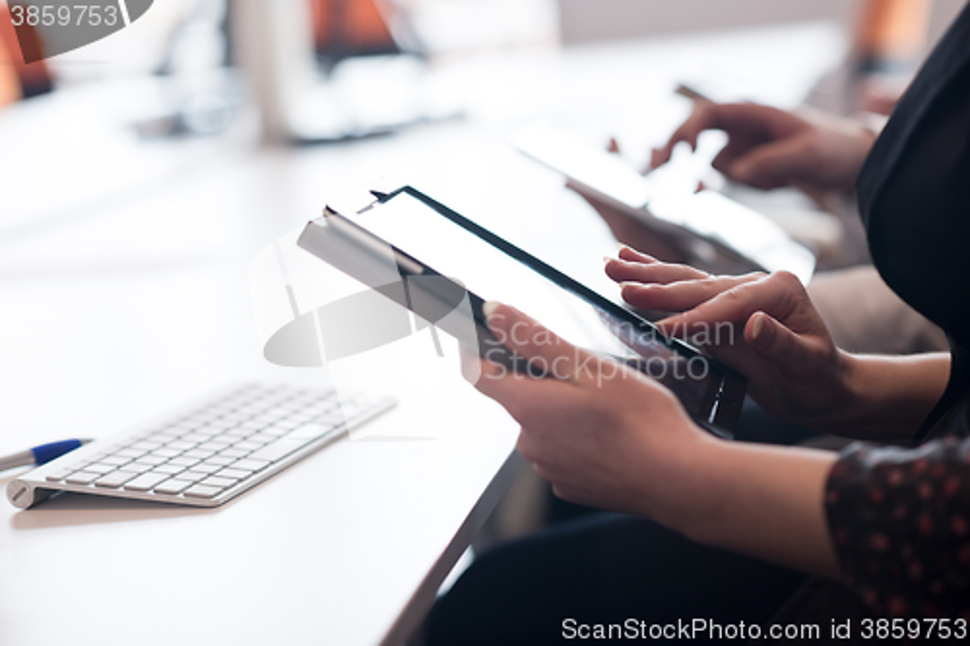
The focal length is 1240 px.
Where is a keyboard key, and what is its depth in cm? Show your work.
Location: (280, 449)
Opposite edges: (251, 456), (309, 441)
Span in the image = sqrt((309 - 251)**2 + (456 - 441)**2) = 60 px
Physical span ~ 3.0 cm
Distance = focal length * physical span / span in the image = 1240 * 3.0 / 60 = 62.0 cm
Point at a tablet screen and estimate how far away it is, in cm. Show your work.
Location: (534, 293)
Opposite edges: (375, 208), (709, 387)
Span in the image = sqrt((709 - 375)**2 + (387 - 208)**2) = 379 px
Physical span ~ 17.8 cm
Distance = focal length * physical span / span in the image = 1240 * 17.8 / 379 = 58.2 cm
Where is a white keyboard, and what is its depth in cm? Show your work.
Location: (206, 447)
Opposite edges: (8, 497), (392, 400)
Span in the image = sqrt((392 - 8)**2 + (497 - 400)**2) = 396 px
Physical span ~ 19.9 cm
Distance = focal length * physical span / span in the image = 1240 * 19.9 / 396 = 62.3 cm
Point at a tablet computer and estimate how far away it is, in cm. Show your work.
Location: (509, 276)
Opposite edges: (311, 222), (742, 396)
Span in the image = sqrt((742 - 311)**2 + (396 - 222)**2) = 465 px
Physical span ~ 21.6 cm
Distance = focal length * physical span / span in the image = 1240 * 21.6 / 465 = 57.6 cm
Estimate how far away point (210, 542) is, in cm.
54.8
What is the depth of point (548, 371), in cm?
53.7
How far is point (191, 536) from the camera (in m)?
0.553
